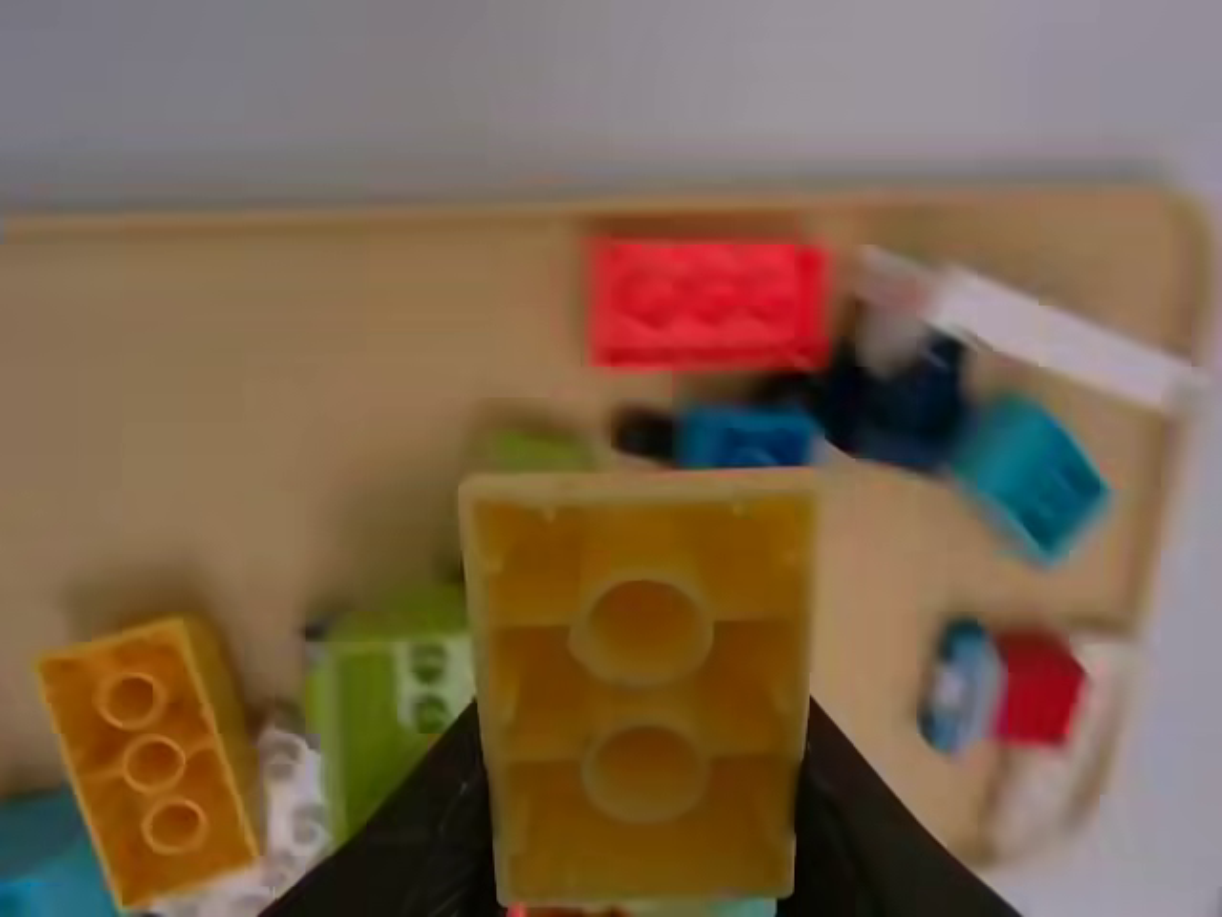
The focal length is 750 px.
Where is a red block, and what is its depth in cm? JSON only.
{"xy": [676, 304], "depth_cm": 19.3}
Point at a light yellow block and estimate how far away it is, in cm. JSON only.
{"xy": [638, 602], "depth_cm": 7.6}
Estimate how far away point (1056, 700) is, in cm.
26.3
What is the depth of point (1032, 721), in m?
0.27
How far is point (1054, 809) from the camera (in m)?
0.31
